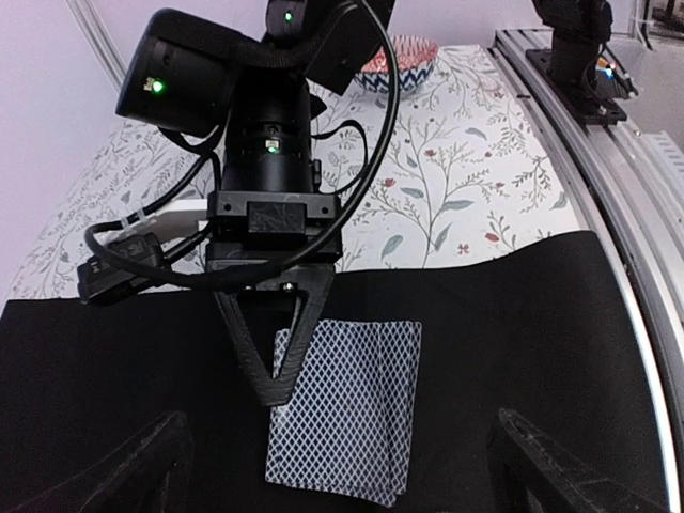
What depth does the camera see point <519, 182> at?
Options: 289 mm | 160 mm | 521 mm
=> 289 mm
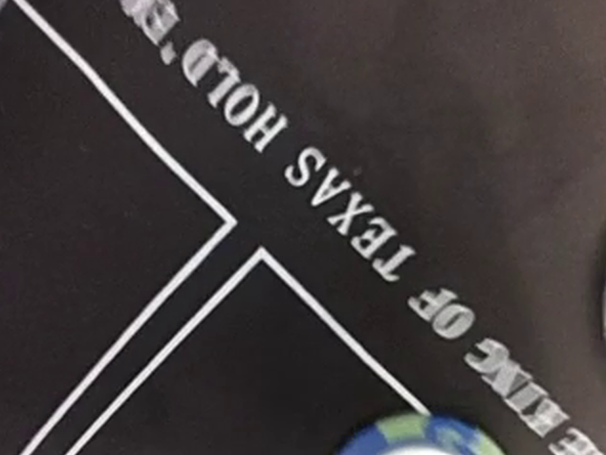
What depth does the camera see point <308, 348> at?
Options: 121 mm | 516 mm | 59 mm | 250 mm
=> 121 mm
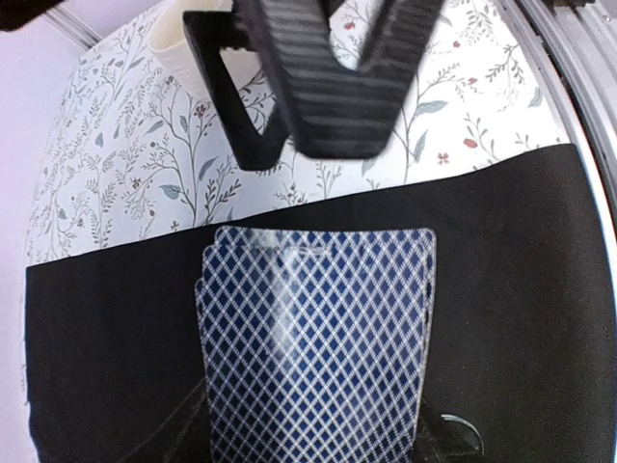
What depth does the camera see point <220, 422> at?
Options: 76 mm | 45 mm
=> 76 mm
